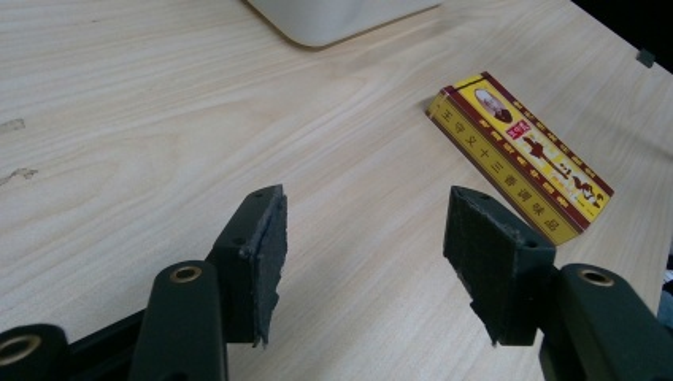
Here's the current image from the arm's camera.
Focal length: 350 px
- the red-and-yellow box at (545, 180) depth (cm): 20.6
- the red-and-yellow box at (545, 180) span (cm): 11.7
